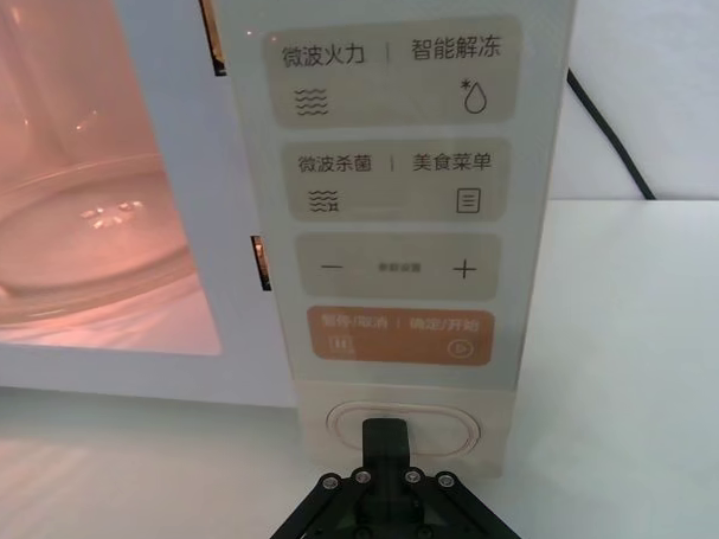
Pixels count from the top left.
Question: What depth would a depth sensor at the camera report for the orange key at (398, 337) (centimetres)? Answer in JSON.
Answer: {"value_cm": 15.2}

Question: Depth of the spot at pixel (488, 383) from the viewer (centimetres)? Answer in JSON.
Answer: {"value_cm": 15.8}

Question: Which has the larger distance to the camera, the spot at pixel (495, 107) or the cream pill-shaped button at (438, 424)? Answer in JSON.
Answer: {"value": "cream pill-shaped button at (438, 424)"}

